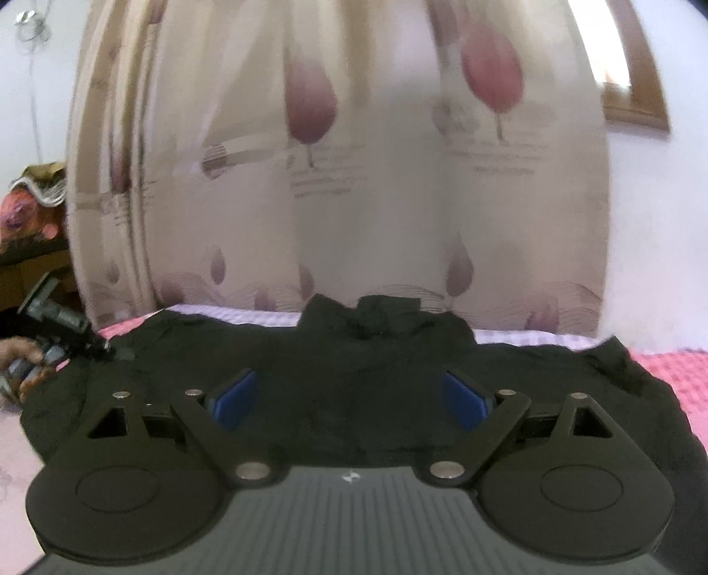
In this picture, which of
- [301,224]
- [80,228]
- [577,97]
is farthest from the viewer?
[80,228]

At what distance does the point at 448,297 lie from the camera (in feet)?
1.548

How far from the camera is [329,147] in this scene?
1.455 feet

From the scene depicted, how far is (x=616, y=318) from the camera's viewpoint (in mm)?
367

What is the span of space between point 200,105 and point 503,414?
2.482 ft

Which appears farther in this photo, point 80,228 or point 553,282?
point 80,228

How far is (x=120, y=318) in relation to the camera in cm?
88.7

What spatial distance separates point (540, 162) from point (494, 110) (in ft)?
0.293

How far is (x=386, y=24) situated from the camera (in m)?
0.372

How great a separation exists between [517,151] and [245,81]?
0.524 m

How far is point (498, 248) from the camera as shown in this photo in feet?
1.326

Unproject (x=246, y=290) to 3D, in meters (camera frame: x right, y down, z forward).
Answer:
(-0.213, -0.013, 0.659)

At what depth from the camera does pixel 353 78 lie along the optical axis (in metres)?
0.408

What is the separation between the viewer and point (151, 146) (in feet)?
1.883

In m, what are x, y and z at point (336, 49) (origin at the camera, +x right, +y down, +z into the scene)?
(-0.019, -0.371, 0.390)

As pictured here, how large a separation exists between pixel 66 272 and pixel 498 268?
1158 mm

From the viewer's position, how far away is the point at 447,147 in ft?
1.345

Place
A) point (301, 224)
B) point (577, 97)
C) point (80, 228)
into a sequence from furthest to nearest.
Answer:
point (80, 228)
point (301, 224)
point (577, 97)

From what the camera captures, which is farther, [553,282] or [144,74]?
[144,74]

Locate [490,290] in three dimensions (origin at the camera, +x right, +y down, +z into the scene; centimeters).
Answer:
(19.6, -0.9, 42.8)

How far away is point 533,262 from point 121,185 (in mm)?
890

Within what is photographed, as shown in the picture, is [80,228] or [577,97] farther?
[80,228]
